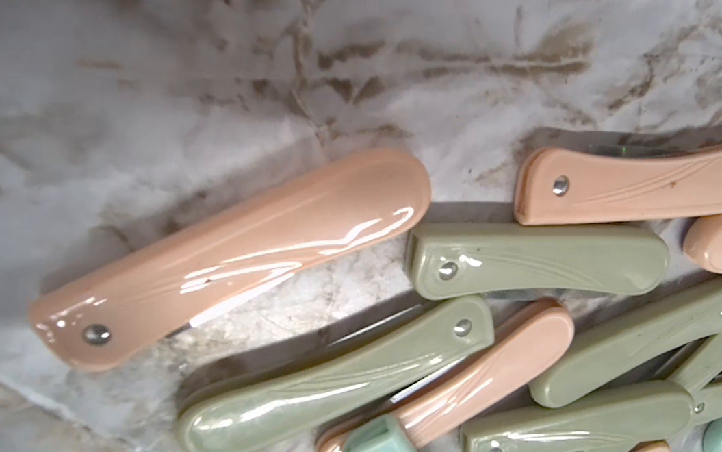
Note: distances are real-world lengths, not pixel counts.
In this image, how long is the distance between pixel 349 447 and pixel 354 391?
0.74 inches

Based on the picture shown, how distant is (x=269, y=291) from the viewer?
5.13 inches

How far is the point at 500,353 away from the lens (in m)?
0.148

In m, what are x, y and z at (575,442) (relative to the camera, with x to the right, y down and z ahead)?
(0.084, 0.079, 0.168)

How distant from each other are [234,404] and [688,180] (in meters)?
0.155

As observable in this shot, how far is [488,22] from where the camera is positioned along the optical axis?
0.121 meters

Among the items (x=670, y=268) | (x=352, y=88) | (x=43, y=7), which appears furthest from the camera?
(x=670, y=268)

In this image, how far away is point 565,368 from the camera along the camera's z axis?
158mm

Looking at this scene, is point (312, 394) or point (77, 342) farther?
point (312, 394)

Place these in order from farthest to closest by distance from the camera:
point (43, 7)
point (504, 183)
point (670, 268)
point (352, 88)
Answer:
1. point (670, 268)
2. point (504, 183)
3. point (352, 88)
4. point (43, 7)

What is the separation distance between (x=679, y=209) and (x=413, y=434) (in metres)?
0.113

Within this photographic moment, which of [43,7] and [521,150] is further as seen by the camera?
[521,150]

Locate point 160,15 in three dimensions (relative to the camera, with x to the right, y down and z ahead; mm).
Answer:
(-41, -40, 103)

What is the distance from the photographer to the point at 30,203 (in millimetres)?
108

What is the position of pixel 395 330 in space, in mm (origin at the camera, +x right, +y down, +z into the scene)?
(11, 30, 138)

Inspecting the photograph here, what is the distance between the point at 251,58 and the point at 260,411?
8.7 centimetres

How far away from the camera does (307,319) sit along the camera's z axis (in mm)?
137

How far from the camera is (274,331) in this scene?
135 millimetres

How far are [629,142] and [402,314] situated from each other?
90 mm

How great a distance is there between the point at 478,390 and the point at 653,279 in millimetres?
73

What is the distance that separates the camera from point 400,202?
0.390 feet

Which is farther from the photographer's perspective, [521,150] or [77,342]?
[521,150]

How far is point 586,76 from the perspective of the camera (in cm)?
13.4
